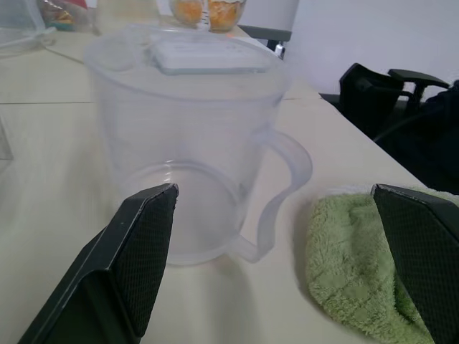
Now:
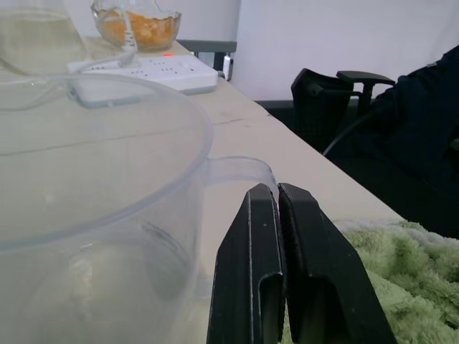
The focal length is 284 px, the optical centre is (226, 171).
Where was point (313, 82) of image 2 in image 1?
[363, 78]
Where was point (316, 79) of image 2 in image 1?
[366, 75]
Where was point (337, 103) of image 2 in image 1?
[385, 101]
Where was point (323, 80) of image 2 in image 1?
[373, 77]
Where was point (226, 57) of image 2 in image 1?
[279, 46]
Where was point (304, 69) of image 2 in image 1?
[355, 64]
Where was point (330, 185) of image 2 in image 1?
[373, 160]
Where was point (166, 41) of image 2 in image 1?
[229, 24]
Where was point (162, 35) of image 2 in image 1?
[227, 18]
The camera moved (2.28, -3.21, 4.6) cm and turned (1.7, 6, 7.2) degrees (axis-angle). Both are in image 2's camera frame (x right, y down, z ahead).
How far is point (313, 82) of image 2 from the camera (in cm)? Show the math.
Same point in image 1: (363, 78)
Lens distortion: small
With the camera's turn undone = (363, 78) rotated by (-1.7, -6, -7.2) degrees = (316, 77)
Disparity in y = 77 - 82 = -5 px, too small to triangulate
Estimated depth ~ 77.3 cm
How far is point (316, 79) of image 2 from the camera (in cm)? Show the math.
Same point in image 1: (366, 75)
Lens distortion: small
With the camera's turn undone = (366, 75) rotated by (-1.7, -6, -7.2) degrees = (318, 74)
Disparity in y = 74 - 79 = -5 px, too small to triangulate
Estimated depth ~ 78.7 cm
